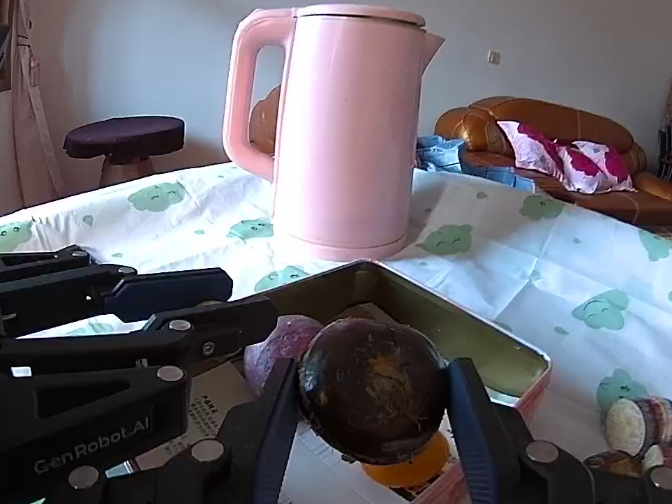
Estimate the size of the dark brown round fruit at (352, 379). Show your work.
Real size ≈ 4.1 cm
Opposite edges: (301, 358), (441, 417)
Apparent size = √((441 - 301)² + (417 - 358)²) = 152 px
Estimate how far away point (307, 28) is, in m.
0.331
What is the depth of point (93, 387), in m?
0.085
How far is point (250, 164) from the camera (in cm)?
41.0
